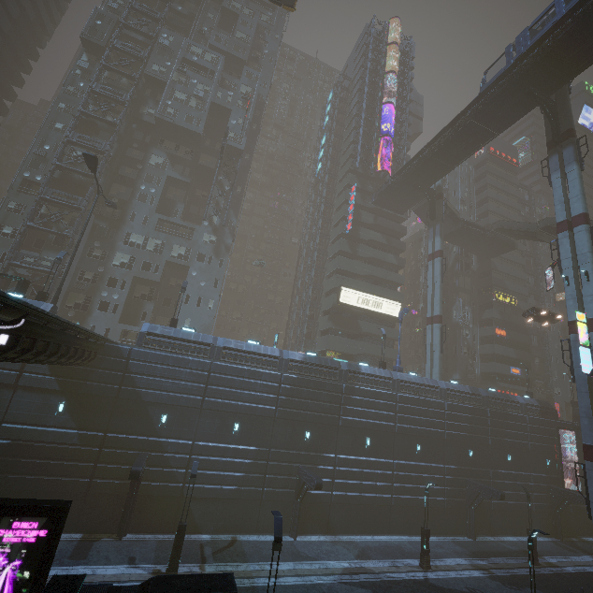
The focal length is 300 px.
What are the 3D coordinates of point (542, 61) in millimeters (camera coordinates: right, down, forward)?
(21552, -20656, 26183)

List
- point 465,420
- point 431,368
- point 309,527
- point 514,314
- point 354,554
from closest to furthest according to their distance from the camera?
point 354,554 < point 309,527 < point 465,420 < point 431,368 < point 514,314

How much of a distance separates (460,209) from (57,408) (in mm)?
63259

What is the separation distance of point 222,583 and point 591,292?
30.1 meters

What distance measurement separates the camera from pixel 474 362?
50.2 metres

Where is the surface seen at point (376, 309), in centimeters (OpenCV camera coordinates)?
(1190, 186, 4446)

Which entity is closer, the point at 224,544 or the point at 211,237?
the point at 224,544

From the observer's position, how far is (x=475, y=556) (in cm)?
2459

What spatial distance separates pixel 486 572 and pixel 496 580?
89 centimetres

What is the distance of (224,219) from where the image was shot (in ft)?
132

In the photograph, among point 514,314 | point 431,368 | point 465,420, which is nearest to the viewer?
point 465,420

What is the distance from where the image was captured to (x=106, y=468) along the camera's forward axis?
2038cm

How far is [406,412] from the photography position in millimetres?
29219

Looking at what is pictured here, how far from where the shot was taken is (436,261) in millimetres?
39748

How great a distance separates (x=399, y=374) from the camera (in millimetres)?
31015

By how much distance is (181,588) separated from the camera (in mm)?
10245

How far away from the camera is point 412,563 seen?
2198 centimetres

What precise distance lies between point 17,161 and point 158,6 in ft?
138

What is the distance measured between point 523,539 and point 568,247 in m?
29.0

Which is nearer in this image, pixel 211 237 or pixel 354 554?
pixel 354 554

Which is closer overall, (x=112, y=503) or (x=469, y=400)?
(x=112, y=503)

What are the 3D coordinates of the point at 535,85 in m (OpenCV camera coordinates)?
(22.54, -19.90, 28.13)

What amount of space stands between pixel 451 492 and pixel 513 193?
57981mm
